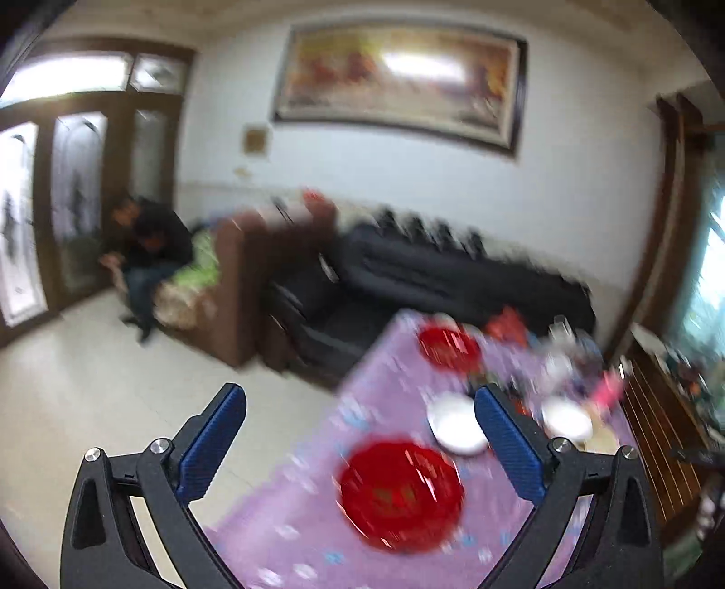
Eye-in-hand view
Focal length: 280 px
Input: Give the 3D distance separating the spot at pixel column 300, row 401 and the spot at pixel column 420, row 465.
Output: That's roughly 1.1 metres.
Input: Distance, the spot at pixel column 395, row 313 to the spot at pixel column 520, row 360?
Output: About 1.0 metres, straight-line.
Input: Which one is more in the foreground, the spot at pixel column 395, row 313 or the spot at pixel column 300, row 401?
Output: the spot at pixel column 300, row 401
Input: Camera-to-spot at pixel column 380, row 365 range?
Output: Its depth is about 0.7 metres.
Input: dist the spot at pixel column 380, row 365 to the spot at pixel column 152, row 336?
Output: Looks like 1.8 metres.
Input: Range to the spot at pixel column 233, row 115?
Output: It's 1.9 metres away.
